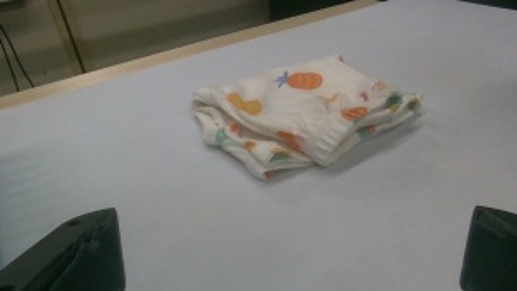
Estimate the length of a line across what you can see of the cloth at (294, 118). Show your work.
Actual size: about 14.8 cm
Opposite edges: (204, 139), (406, 93)
Apparent size = sqrt((406 - 204)^2 + (139 - 93)^2) = 207 px
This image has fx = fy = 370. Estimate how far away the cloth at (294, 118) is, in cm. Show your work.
Distance from the camera = focal length * actual size / apparent size = 370 * 14.8 / 207 = 26.5 cm
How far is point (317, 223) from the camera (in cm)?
21.1
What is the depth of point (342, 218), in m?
0.213
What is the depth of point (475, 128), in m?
0.278
